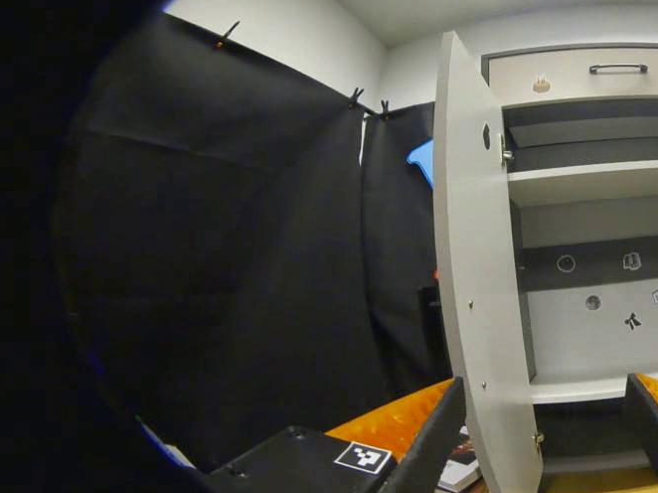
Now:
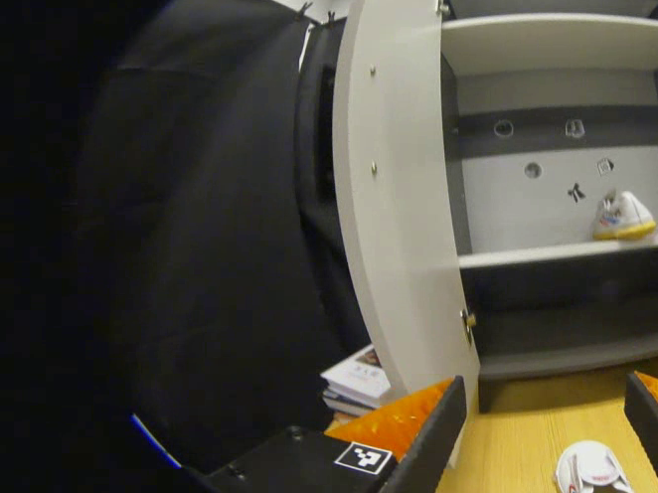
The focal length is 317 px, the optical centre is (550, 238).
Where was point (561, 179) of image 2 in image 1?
[618, 310]
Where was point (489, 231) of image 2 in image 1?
[554, 361]
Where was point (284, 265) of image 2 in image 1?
[353, 361]
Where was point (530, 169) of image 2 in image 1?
[590, 301]
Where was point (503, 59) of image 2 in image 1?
[564, 195]
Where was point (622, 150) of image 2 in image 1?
out of view
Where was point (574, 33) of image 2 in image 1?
[631, 175]
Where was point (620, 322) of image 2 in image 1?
out of view
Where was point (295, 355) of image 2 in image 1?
hidden
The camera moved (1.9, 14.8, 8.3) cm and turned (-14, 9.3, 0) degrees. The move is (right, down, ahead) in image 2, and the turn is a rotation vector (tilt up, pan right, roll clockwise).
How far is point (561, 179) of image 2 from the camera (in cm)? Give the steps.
Same point in image 1: (618, 310)
Lens distortion: too large to triangulate
Depth ≈ 67.4 cm
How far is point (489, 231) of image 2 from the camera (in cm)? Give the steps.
Same point in image 1: (554, 361)
Lens distortion: too large to triangulate
Depth ≈ 66.9 cm
